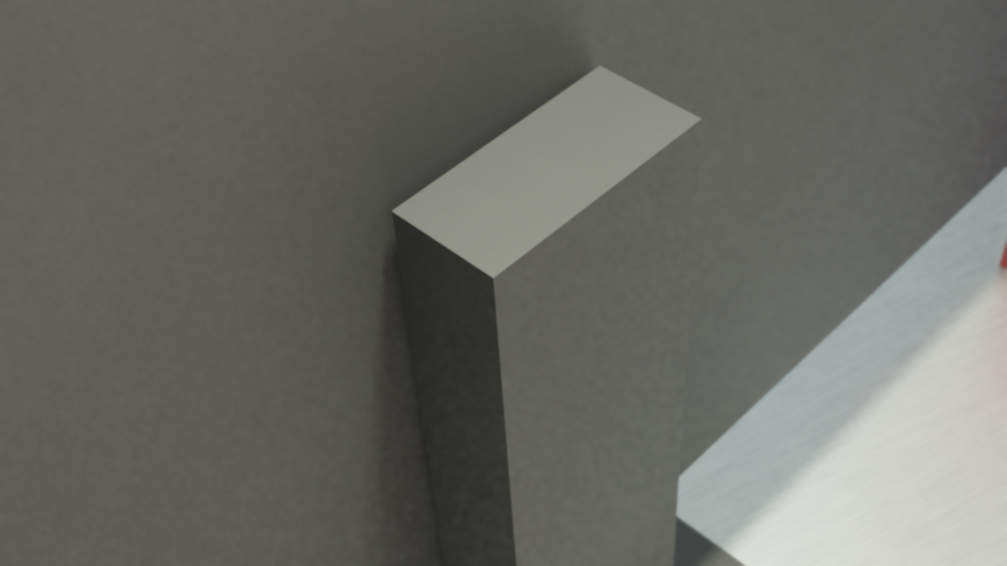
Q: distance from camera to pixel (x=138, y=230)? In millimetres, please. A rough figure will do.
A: 207 millimeters
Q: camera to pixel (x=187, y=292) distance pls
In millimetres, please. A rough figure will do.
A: 221 millimeters
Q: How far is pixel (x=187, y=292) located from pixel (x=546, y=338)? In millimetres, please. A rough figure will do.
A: 69 millimeters
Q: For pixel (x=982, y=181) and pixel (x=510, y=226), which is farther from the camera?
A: pixel (x=982, y=181)
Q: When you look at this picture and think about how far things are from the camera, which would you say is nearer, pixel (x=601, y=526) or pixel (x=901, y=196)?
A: pixel (x=601, y=526)
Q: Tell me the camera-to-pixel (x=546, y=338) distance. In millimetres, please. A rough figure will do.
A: 257 millimeters
